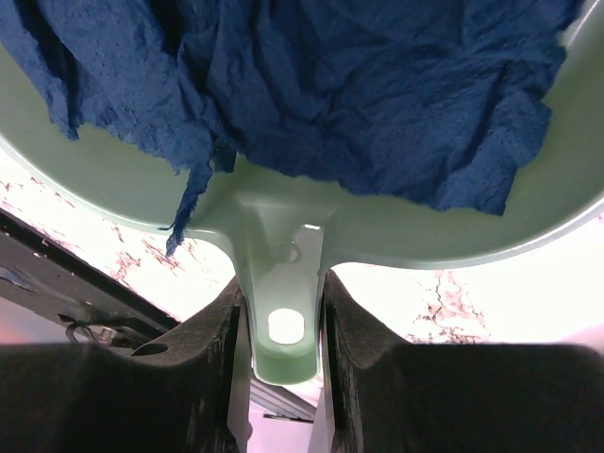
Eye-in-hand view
distance from the spot at (42, 352) to the spot at (221, 337)?
A: 9.3cm
B: 5.2cm
B
What is the depth value of the spot at (404, 75)?
A: 8.0cm
B: 4.3cm
A
Compute the depth of the spot at (328, 112) in camera coordinates.
A: 2.2cm
B: 17.2cm
C: 4.3cm
D: 8.6cm
D
Which has the larger distance to the camera, the spot at (42, 352) or the spot at (358, 107)?
A: the spot at (358, 107)
B: the spot at (42, 352)
A
how far the spot at (178, 439) from the spot at (328, 112)
A: 3.7cm
B: 13.8cm
C: 7.2cm
D: 26.5cm
C
